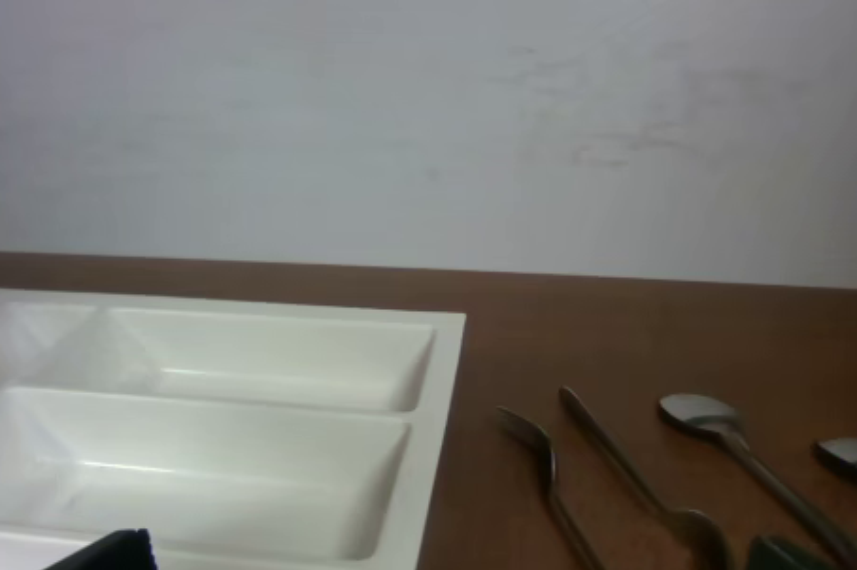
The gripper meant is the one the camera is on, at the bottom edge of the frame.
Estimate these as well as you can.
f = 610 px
How far must the jaws travel forward to reach the level of the white container at [67, 416] (mm)? Format: JSON
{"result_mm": 234}
Sideways move to line up with the white container at [67, 416], please. Give it in mm. Format: JSON Count left as positive.
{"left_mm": 223}
Tell me whether the jaws would still fall short of the spoon at [697, 414] once pushed 500mm along their axis. Format: JSON
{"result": false}
hmm, the spoon at [697, 414]... left of my hand or right? Format: JSON
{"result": "right"}
